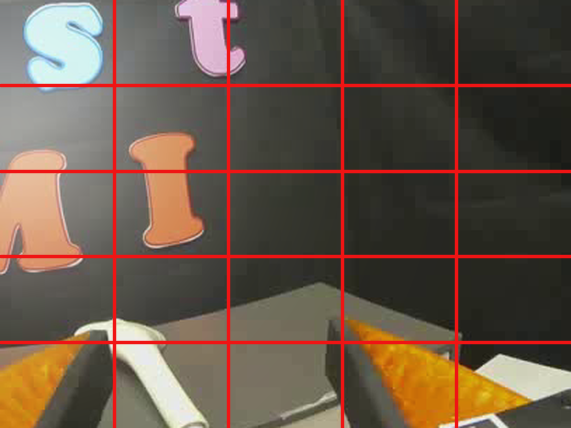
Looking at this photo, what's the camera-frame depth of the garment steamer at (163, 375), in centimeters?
43.3 cm
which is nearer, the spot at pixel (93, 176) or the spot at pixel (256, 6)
the spot at pixel (93, 176)
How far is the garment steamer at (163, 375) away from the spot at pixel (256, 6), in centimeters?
123.2 cm
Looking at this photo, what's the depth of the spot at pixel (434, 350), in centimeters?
46.7 cm
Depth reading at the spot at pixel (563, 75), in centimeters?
86.1 cm
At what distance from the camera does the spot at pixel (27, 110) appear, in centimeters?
91.6 cm
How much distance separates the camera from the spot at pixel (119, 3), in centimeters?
102.1 cm
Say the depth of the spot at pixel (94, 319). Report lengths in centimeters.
104.8 cm
